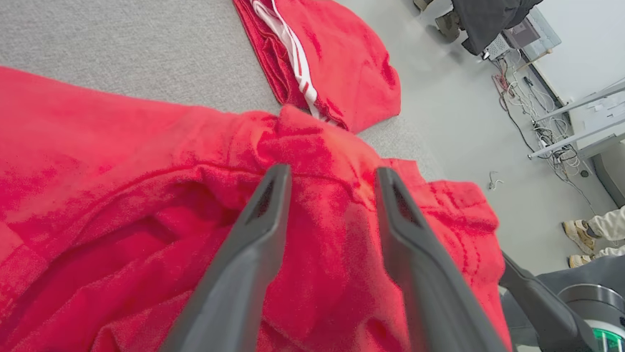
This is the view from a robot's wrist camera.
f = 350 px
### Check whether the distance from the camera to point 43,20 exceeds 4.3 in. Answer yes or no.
yes

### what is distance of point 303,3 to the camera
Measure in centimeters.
around 34.5 cm

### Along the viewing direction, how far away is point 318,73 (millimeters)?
around 315 mm

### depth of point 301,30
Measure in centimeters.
around 32.3 cm

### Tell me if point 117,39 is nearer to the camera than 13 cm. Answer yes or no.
no

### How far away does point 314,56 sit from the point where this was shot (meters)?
around 0.321 m

